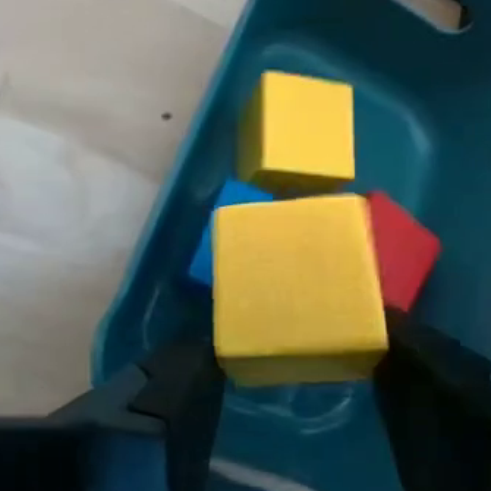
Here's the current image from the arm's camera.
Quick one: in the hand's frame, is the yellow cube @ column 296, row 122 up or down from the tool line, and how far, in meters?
0.038 metres up
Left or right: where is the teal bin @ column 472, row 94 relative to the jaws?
Right
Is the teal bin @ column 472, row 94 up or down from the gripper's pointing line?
Up
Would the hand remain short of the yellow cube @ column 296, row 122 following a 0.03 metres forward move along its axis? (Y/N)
Y
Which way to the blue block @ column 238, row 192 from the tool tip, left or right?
Left
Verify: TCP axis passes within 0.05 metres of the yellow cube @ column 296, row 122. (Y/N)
Y
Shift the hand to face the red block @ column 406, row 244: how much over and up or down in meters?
0.036 metres to the right, then 0.003 metres up
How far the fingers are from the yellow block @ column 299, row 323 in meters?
Roughly 0.024 metres
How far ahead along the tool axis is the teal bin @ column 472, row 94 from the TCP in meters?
Roughly 0.078 metres
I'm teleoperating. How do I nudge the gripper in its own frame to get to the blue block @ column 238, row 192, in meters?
0.015 metres to the left, then 0.021 metres up, then 0.031 metres forward
